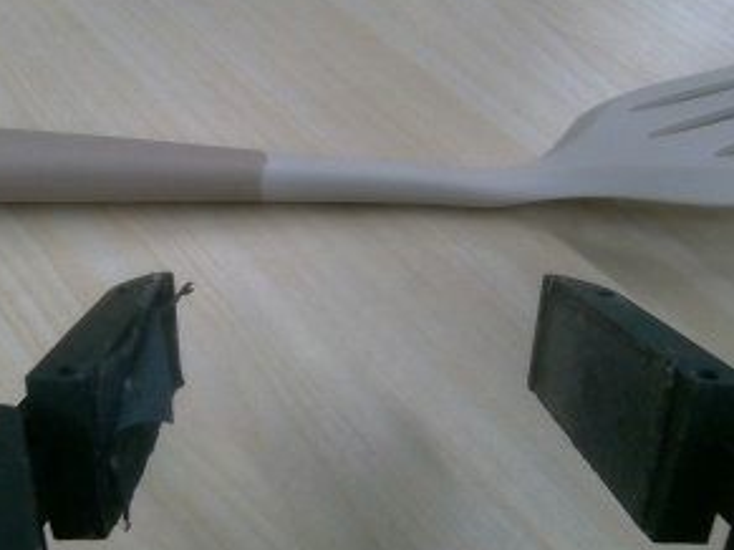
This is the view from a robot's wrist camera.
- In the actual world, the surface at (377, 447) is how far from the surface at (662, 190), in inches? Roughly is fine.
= 4
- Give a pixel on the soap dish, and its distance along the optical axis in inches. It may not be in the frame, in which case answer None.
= None
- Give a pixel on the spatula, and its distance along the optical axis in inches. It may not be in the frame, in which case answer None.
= (276, 172), 6 in
